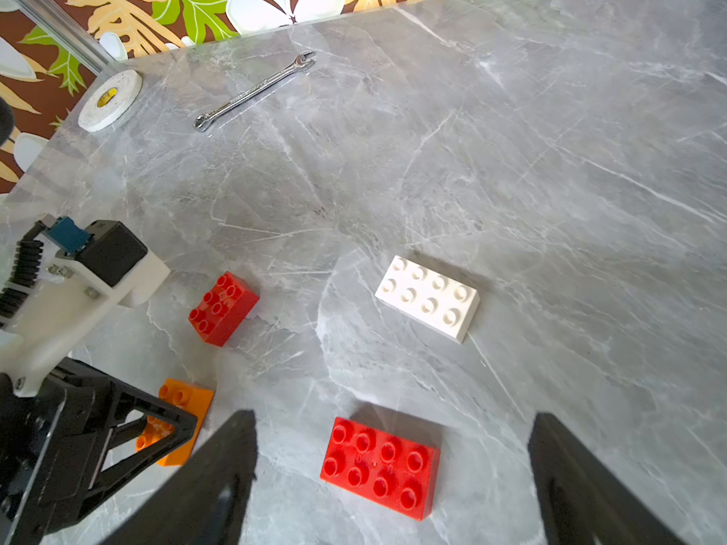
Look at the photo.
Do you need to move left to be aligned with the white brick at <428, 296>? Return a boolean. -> False
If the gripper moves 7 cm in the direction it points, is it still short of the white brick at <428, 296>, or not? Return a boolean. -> True
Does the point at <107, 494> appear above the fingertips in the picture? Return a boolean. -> False
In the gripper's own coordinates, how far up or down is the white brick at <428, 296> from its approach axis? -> 5.2 cm down
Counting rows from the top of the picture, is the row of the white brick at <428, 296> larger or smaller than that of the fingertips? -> Smaller
